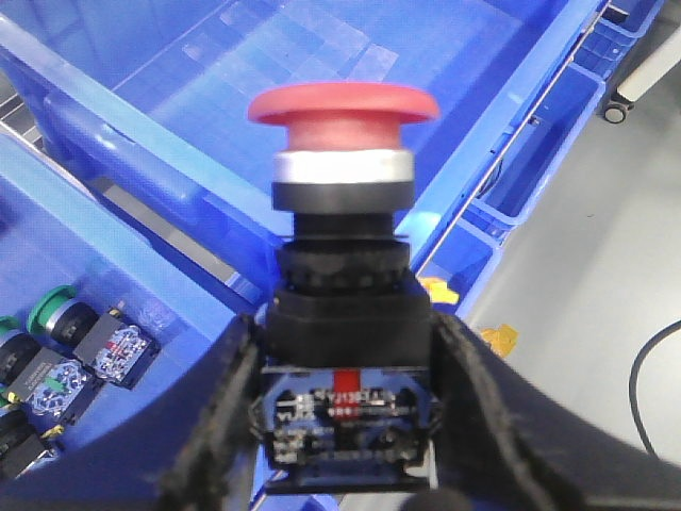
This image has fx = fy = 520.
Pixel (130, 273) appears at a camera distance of 22.8 centimetres.
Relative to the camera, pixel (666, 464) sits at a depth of 6.3 centimetres.
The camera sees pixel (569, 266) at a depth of 136.4 centimetres.
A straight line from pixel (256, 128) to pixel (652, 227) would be 132.9 centimetres long.
